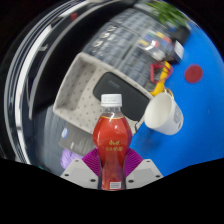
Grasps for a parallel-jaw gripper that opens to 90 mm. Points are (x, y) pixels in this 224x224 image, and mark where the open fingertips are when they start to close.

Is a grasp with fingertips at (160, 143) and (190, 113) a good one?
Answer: No

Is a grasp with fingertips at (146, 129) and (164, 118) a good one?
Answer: Yes

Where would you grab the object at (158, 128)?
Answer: [[156, 135], [181, 105]]

